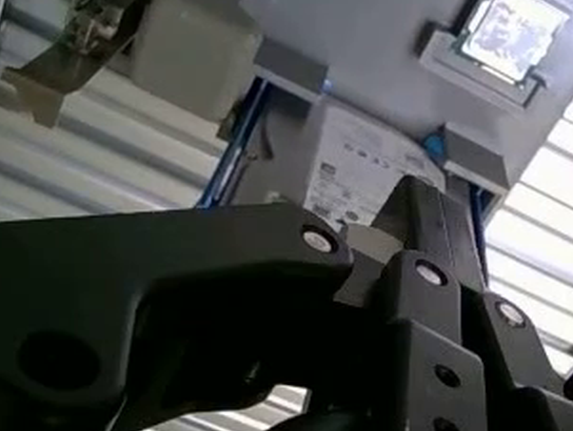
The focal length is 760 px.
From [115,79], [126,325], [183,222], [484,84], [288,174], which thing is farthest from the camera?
[115,79]

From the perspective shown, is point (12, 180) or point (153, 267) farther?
point (12, 180)

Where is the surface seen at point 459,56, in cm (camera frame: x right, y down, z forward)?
(7.6, -6.9, 32.4)

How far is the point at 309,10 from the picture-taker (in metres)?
0.334

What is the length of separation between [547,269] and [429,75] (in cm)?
12.9

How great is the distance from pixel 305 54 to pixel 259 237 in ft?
0.816

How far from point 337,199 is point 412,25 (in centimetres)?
10.1

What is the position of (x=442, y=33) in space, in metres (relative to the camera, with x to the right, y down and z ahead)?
(0.067, -0.078, 0.321)

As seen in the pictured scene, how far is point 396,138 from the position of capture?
34.0cm

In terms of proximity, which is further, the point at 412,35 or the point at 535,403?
the point at 412,35

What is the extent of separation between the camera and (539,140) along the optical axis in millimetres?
347

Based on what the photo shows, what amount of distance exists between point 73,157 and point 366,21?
16.4 centimetres

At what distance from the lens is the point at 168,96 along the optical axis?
0.214 m

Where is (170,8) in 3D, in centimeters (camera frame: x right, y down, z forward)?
(-2.9, -5.3, 20.3)

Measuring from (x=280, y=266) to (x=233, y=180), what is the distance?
15.9 cm

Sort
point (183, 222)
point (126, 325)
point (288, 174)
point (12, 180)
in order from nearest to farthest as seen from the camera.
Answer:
point (126, 325), point (183, 222), point (288, 174), point (12, 180)

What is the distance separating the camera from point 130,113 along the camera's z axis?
37.9 centimetres

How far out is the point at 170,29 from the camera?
20.5cm

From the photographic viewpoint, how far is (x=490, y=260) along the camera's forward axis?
1.286ft

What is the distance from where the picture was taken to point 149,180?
0.396 m

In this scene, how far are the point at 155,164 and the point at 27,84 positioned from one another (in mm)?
153

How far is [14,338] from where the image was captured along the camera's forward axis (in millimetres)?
72

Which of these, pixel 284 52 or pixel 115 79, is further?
pixel 115 79
